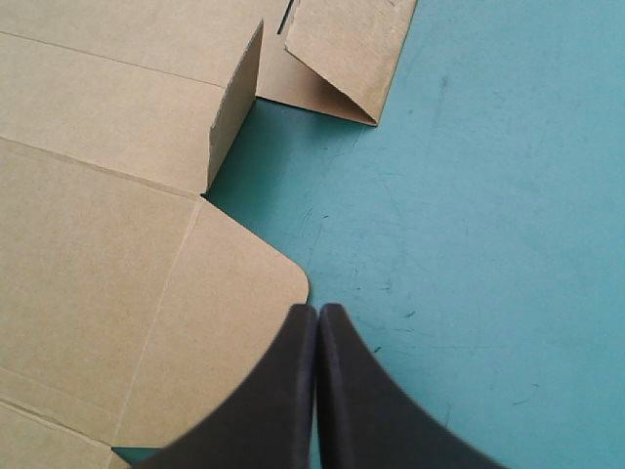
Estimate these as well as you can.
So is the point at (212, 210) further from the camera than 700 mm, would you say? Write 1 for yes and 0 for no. 0
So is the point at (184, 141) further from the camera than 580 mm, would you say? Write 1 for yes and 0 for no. 0
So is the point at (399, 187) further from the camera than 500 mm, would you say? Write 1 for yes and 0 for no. 0
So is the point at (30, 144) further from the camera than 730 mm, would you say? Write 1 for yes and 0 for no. 0
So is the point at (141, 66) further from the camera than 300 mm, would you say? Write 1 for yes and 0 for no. 1
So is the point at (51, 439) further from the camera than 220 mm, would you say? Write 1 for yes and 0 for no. 1
